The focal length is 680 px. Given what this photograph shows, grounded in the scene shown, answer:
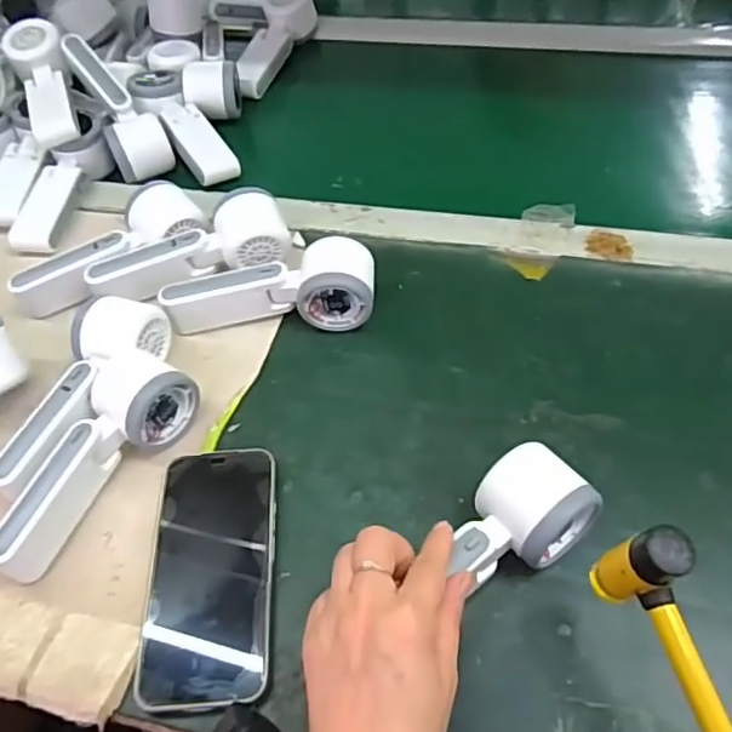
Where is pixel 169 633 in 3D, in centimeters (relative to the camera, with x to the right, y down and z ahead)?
(-11.5, 15.7, 39.8)

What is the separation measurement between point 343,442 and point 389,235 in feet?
0.686

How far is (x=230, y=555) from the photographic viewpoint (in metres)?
0.424

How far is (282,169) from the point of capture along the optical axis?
85.9 centimetres

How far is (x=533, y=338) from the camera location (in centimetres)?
52.7

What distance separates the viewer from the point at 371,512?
0.447 m

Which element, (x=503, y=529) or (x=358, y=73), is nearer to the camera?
(x=503, y=529)

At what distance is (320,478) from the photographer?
466 mm

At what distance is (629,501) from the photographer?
0.437 m

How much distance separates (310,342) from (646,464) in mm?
261

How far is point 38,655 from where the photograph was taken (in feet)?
1.344

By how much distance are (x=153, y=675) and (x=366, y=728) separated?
15.3 centimetres

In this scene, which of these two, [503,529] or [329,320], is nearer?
[503,529]

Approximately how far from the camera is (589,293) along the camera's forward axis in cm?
54.4

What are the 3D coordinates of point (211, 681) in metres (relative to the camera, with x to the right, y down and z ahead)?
(-0.087, 0.179, 0.384)

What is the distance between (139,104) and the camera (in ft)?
2.265

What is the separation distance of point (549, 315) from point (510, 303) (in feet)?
0.104

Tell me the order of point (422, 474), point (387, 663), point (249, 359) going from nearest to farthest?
point (387, 663), point (422, 474), point (249, 359)

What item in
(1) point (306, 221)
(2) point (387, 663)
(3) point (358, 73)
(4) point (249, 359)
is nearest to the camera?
(2) point (387, 663)

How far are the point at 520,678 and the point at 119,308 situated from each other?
14.64 inches

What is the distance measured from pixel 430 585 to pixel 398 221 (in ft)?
1.195

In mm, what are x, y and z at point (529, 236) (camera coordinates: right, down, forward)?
(141, -111, 585)

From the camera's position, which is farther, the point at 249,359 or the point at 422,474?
the point at 249,359
